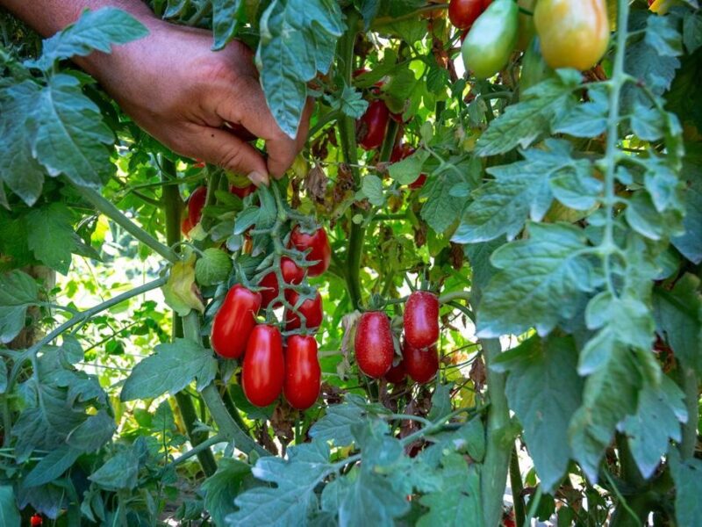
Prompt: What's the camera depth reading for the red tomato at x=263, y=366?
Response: 86.3 cm

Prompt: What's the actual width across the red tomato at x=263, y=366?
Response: 3.3 cm

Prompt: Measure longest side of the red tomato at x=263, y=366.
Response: 6.3 cm

